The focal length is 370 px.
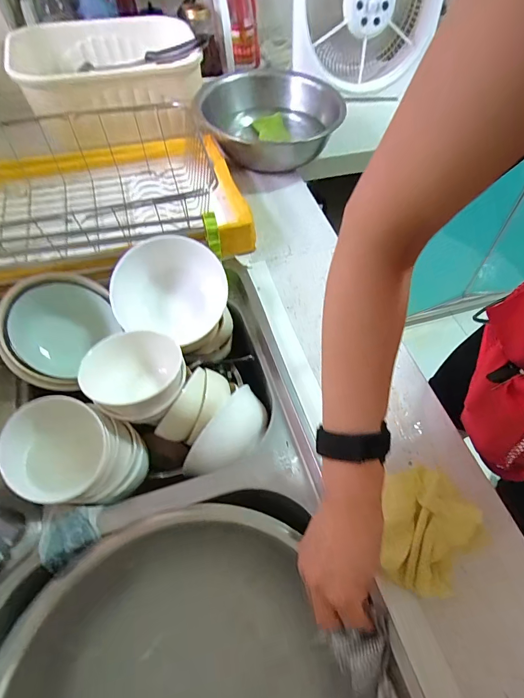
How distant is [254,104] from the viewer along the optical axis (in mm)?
887

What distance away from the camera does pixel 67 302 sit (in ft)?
1.727

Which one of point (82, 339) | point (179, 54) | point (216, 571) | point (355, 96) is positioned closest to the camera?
point (216, 571)

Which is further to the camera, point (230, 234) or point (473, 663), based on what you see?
point (230, 234)

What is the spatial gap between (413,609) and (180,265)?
0.503 m

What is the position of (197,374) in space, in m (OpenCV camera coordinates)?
(-0.081, 0.039, 0.495)

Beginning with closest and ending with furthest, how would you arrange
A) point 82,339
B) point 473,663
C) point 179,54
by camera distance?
point 473,663 → point 82,339 → point 179,54

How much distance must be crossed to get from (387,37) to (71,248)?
0.911 meters

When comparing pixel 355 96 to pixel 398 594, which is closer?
pixel 398 594

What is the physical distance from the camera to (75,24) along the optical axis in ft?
2.810

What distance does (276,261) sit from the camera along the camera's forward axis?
62.6cm

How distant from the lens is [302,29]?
3.162 ft

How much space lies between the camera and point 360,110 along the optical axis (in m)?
0.948

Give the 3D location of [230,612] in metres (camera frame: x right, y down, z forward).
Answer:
(-0.032, 0.282, 0.367)

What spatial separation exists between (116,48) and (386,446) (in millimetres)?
1082

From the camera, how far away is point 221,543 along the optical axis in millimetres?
394

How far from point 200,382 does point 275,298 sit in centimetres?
17.9

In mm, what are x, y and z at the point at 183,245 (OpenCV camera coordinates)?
(-101, -133, 536)

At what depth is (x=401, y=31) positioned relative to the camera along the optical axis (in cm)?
96.5

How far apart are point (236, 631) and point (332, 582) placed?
0.531ft

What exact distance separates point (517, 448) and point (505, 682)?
0.216 meters

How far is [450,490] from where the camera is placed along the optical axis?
14.19 inches
